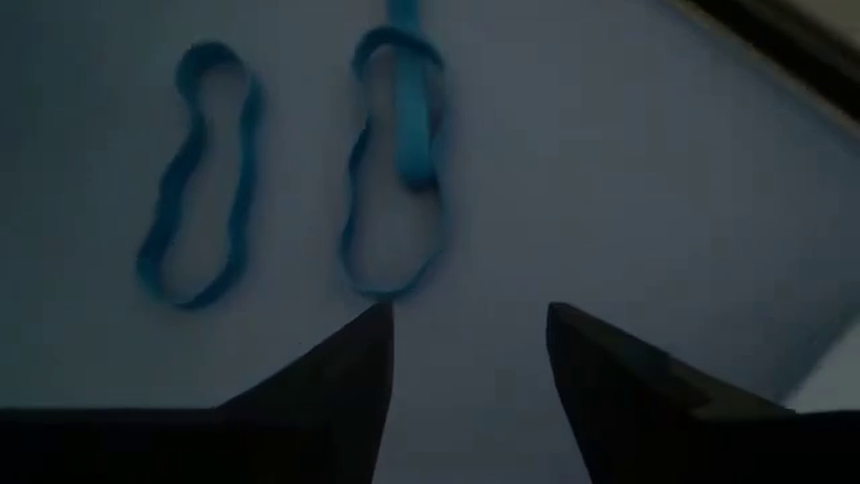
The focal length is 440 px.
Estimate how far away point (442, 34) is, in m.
0.262
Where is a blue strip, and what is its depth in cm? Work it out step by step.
Position in the image: (210, 54)
Edges: (165, 168), (254, 187)
Apparent size = √((254 - 165)² + (187 - 168)²) = 91 px
Real size ≈ 4.8 cm
Depth = focal length · real size / apparent size = 440 · 4.8 / 91 = 23.2 cm
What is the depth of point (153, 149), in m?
0.245
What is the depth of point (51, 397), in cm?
20.5
